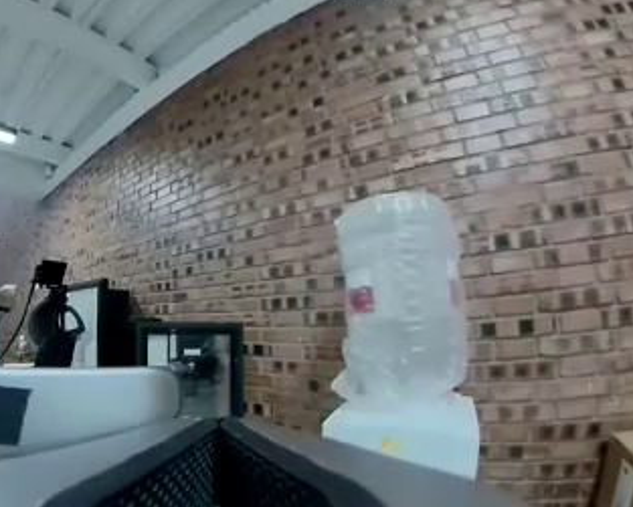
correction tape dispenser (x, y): no correction tape dispenser visible
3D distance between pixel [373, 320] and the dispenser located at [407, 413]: 19.1 cm
